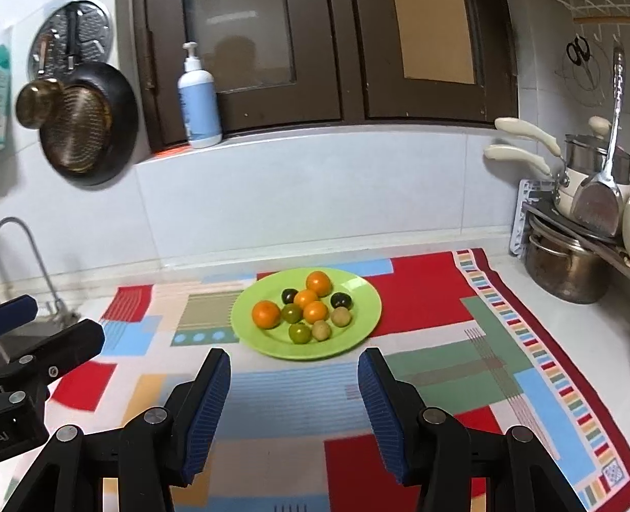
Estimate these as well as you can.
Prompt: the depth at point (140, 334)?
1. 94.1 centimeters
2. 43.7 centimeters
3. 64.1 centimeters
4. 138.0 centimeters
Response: 2.

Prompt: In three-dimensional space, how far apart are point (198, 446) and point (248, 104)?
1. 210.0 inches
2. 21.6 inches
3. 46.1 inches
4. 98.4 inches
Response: 2.

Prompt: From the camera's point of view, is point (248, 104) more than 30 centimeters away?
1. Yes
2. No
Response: 1.

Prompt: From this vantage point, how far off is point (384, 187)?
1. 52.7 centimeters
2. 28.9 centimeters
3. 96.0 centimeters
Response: 1.

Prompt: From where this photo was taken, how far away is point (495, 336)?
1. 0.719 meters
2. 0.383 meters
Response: 2.

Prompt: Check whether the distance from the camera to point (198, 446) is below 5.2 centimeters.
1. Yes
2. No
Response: 2.

